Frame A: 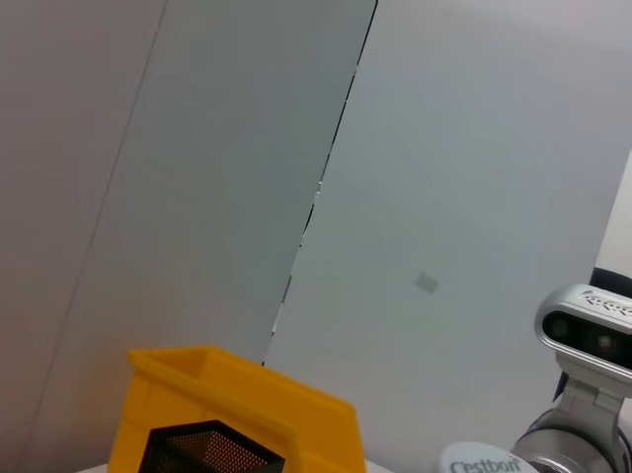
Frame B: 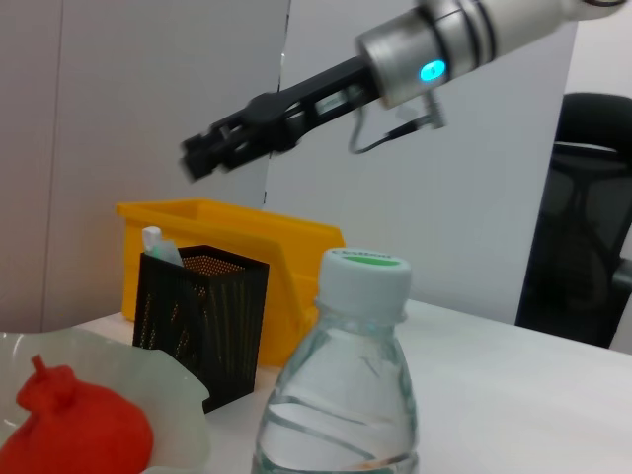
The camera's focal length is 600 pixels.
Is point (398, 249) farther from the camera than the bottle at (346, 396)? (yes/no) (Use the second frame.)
Yes.
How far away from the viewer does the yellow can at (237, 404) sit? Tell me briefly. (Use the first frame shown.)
Depth: 504 millimetres.
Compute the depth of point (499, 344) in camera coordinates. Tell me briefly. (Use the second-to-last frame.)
Approximately 823 millimetres.
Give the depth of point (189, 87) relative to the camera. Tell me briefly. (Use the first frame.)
It's about 608 millimetres away.
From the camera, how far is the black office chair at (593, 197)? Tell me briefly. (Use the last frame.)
2156 millimetres or so.
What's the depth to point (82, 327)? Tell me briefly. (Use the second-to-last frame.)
Point (82, 327) sits about 566 millimetres away.
